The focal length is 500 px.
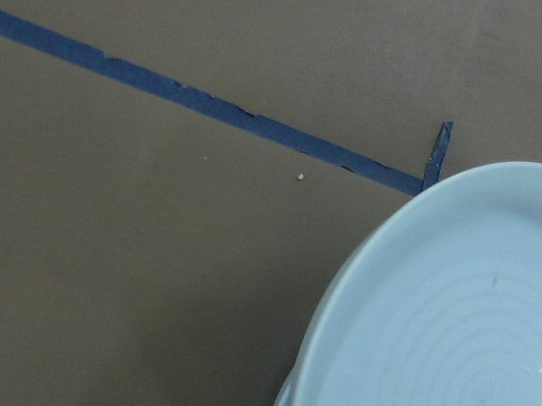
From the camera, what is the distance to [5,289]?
18.7cm

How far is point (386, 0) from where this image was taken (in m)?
0.26

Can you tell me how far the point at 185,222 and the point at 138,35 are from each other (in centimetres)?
8.4

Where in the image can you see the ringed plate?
[461, 326]

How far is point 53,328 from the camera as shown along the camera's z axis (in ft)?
0.63

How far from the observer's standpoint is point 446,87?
0.883ft

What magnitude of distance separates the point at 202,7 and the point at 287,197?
0.09 metres

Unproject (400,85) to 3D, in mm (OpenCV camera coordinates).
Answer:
(67, -61, 259)

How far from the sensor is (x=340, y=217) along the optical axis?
242 mm

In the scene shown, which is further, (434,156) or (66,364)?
(434,156)

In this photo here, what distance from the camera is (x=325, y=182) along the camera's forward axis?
241 millimetres

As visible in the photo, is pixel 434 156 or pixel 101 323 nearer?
pixel 101 323

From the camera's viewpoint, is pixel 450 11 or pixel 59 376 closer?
pixel 59 376

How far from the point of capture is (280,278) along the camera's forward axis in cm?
22.8

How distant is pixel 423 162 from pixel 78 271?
176 millimetres

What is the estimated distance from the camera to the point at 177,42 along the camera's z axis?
0.22 m

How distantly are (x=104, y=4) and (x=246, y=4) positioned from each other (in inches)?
2.51

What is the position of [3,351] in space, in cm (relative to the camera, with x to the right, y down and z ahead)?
(-10.2, 5.7, 18.6)
